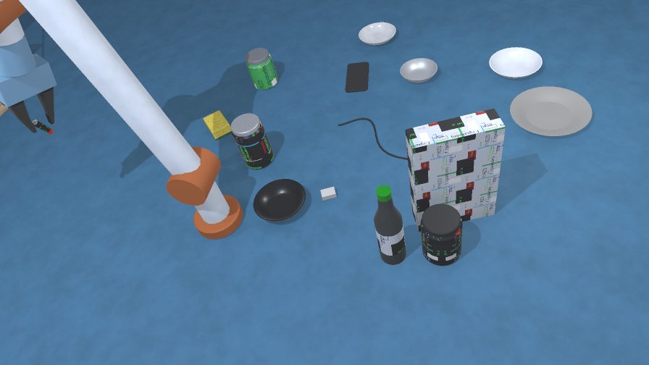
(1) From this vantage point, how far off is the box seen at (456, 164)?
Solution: 0.96 m
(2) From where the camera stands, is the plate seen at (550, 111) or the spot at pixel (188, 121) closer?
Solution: The plate seen at (550, 111)
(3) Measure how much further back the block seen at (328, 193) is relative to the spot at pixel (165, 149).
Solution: 0.21 m
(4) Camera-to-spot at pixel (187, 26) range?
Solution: 2.04 m
